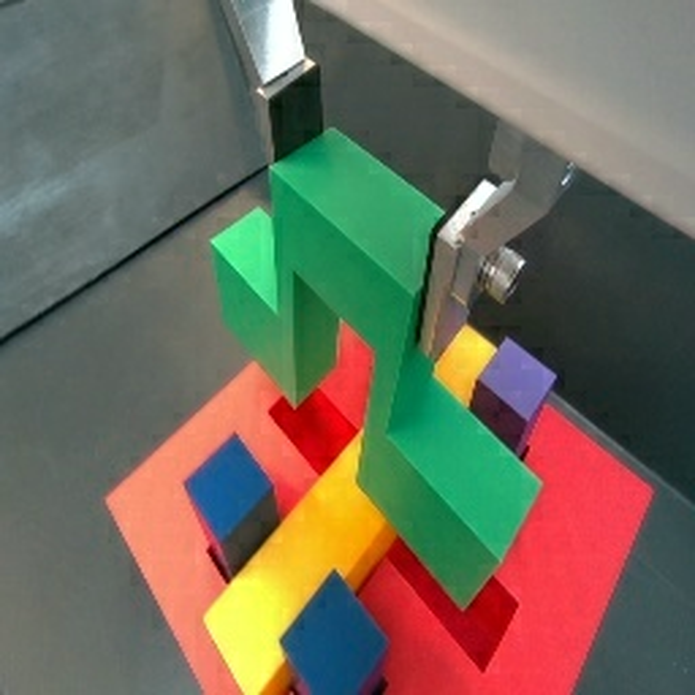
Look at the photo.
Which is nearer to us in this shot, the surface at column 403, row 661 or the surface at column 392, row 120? surface at column 403, row 661
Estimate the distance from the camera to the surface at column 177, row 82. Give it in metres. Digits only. 0.474
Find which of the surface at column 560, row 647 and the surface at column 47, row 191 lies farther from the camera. surface at column 47, row 191
